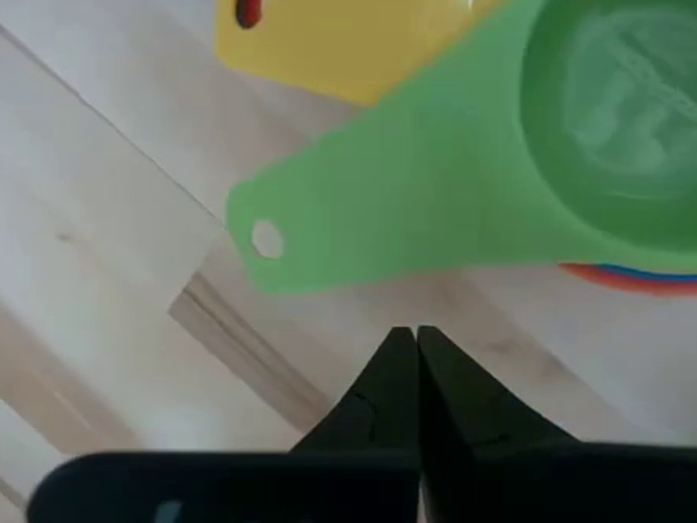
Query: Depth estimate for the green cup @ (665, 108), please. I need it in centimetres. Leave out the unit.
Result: 13.6
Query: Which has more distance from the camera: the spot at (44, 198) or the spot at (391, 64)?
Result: spot at (44, 198)
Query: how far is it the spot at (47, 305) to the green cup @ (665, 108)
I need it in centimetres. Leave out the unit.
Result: 23.3
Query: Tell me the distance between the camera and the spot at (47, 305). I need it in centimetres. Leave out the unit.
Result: 21.1
